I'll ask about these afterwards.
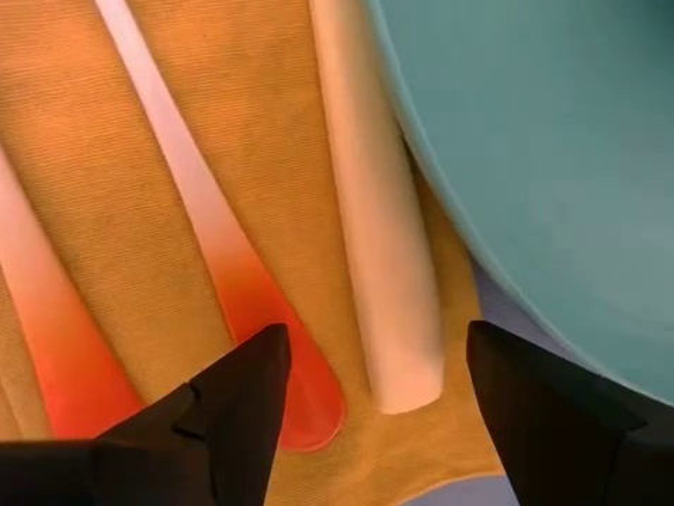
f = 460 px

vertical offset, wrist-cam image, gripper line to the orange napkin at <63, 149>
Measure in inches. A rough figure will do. 2 up
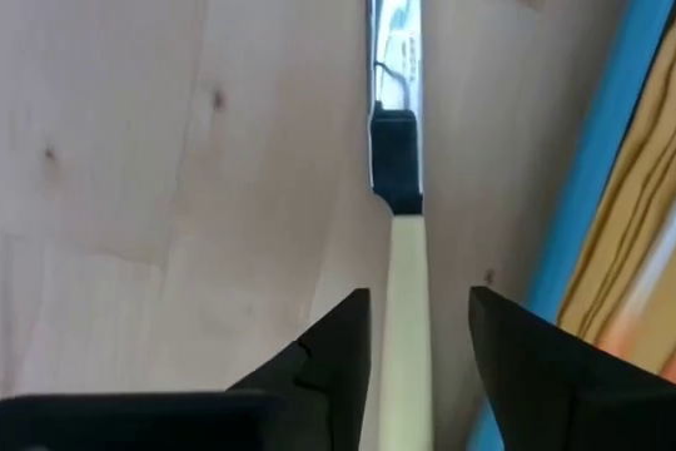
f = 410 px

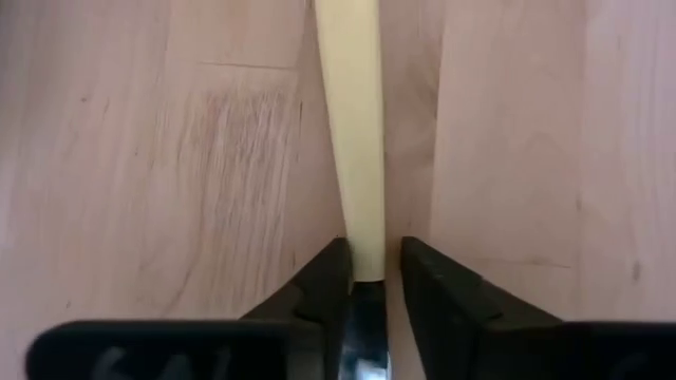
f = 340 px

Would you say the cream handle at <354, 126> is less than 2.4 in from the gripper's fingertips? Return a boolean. true
